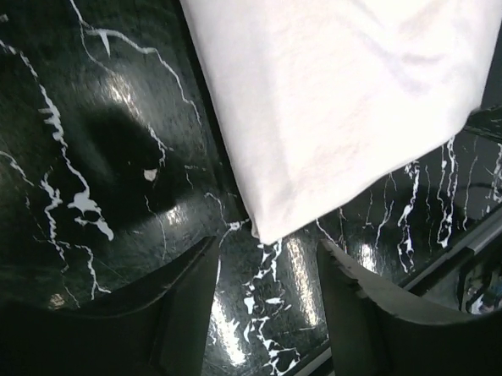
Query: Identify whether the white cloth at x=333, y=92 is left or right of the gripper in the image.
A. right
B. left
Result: A. right
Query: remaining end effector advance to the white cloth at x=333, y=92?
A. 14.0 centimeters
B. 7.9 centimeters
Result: B. 7.9 centimeters
